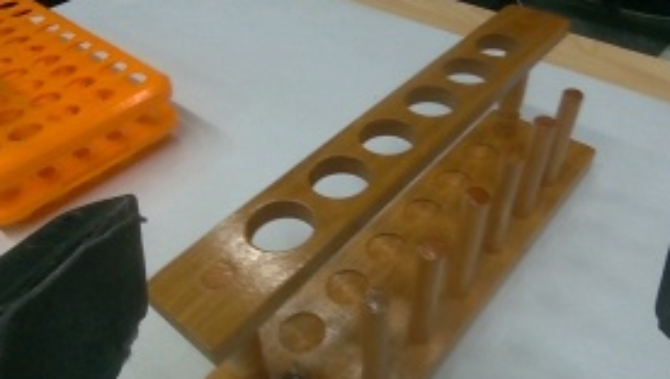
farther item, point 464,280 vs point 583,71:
point 583,71
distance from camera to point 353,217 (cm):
17.6
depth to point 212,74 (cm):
41.4
